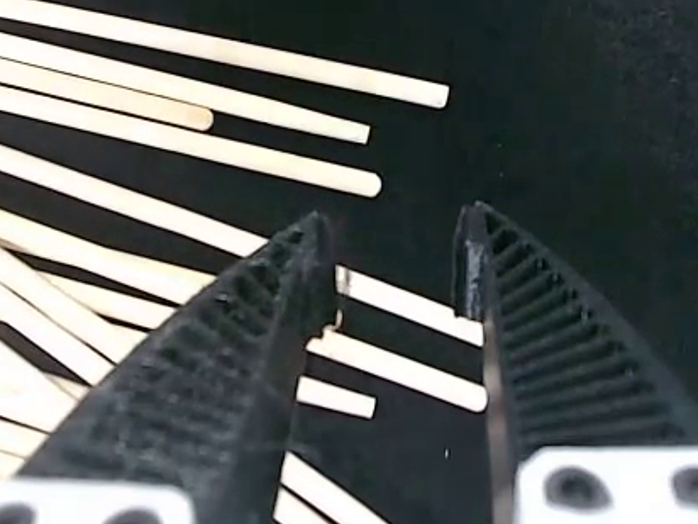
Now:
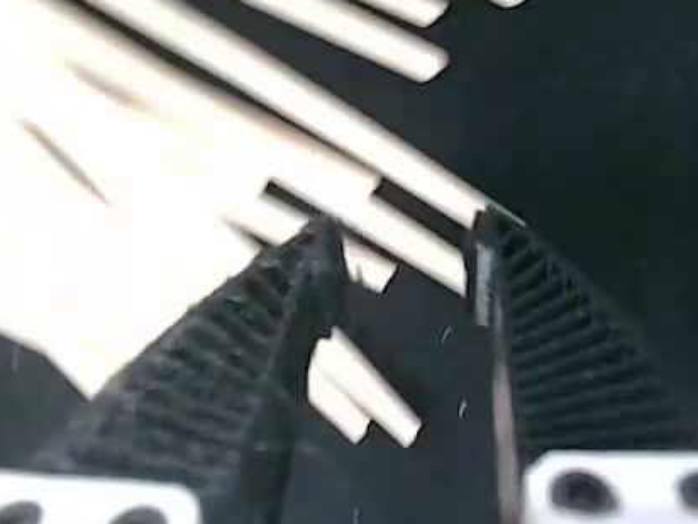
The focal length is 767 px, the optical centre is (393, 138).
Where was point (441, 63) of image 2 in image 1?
[379, 182]
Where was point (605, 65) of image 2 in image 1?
[538, 151]
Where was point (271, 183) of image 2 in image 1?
hidden
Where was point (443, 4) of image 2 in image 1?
[368, 131]
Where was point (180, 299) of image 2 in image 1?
hidden
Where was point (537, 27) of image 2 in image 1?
[464, 131]
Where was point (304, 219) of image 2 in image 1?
hidden
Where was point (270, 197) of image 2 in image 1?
hidden
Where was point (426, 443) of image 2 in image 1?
out of view
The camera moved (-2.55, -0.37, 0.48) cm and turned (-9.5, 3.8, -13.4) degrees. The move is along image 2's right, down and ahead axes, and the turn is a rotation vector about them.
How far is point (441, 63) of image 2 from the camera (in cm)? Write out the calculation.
In image 1: (379, 182)
Lens distortion: small
With the camera's turn undone = (379, 182) rotated by (9.5, -3.8, 13.4) degrees = (333, 45)
Disparity in x = 333 - 441 = -108 px
Pixels from centre = 333 - 393 = -60 px
Depth = (focal length * move right - pixels from centre * move ahead) / disparity = (767 * (-2.55) - (-60) * 0.48) / (-108) = (-1955.85 - (-28.8)) / (-108) = -1927.05 / (-108) = 17.8 cm
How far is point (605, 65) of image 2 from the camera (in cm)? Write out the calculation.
In image 1: (538, 151)
Lens distortion: small
With the camera's turn undone = (538, 151) rotated by (9.5, -3.8, 13.4) degrees = (495, 52)
Disparity in x = 495 - 605 = -110 px
Pixels from centre = 495 - 393 = 102 px
Depth = (focal length * move right - pixels from centre * move ahead) / disparity = (767 * (-2.55) - 102 * 0.48) / (-110) = (-1955.85 - 48.96) / (-110) = -2004.81 / (-110) = 18.2 cm
